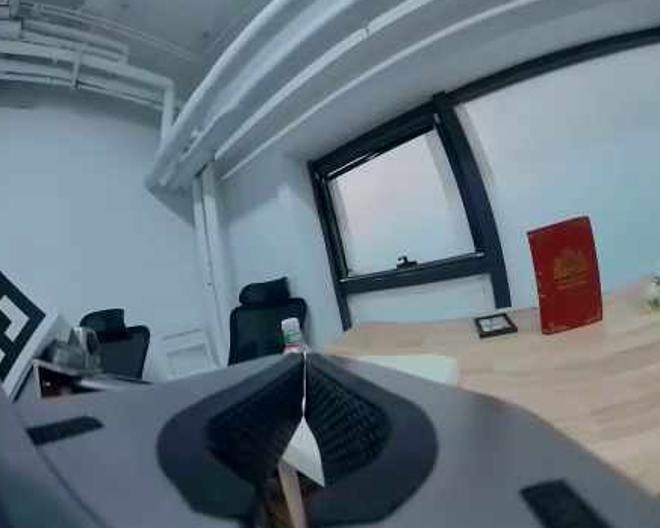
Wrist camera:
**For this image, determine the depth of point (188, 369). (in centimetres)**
152.3 cm

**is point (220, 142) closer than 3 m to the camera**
yep

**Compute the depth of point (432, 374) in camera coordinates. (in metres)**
0.415 m

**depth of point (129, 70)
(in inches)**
37.9 in

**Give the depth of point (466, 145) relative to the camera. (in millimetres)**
956 mm

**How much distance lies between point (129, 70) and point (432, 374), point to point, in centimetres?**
242.8 cm

